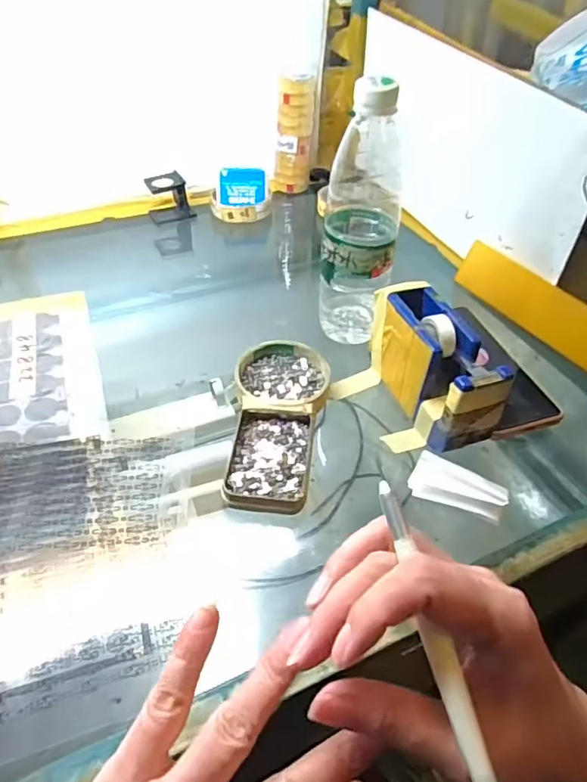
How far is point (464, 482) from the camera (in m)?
0.386
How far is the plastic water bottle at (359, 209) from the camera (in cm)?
47.2
